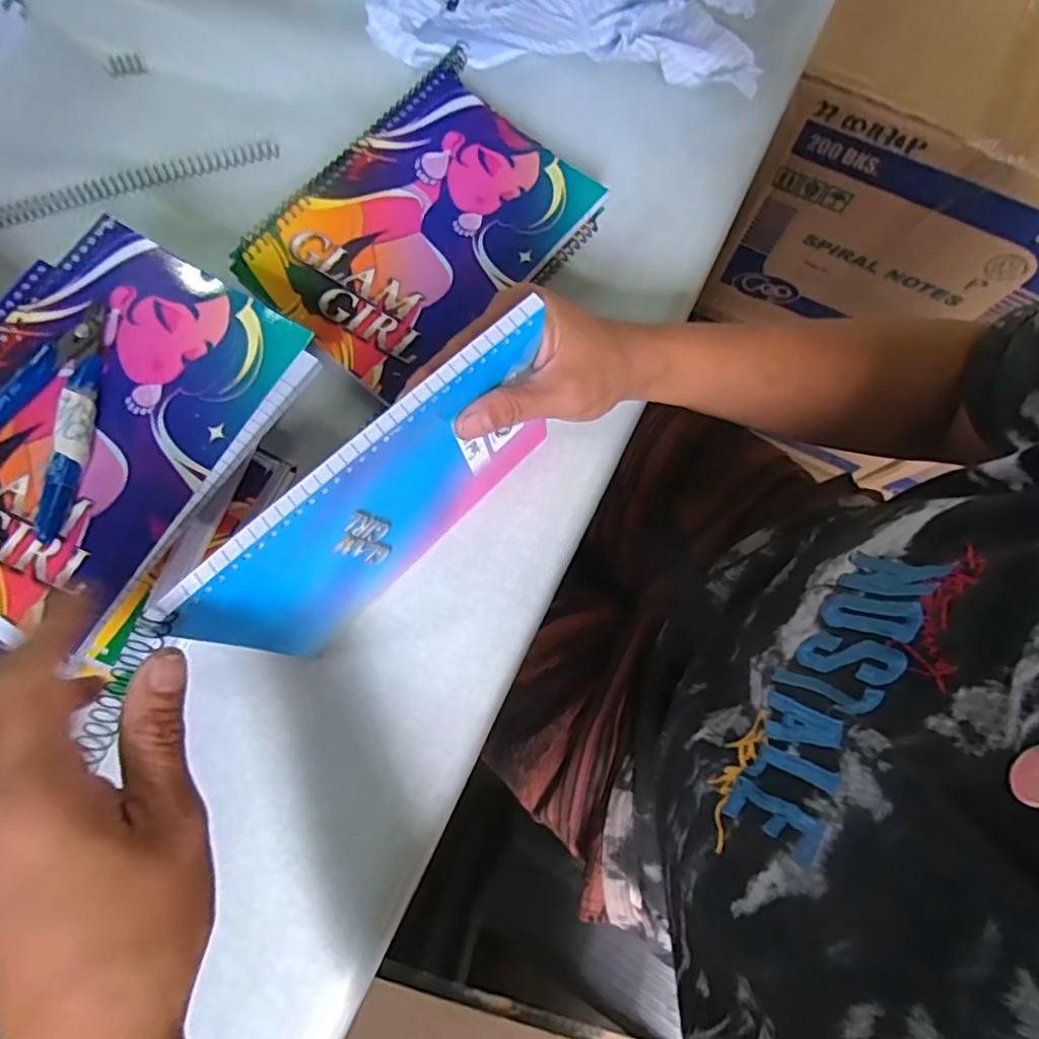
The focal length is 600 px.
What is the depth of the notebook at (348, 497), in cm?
30.3
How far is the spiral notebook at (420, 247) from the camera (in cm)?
38.4
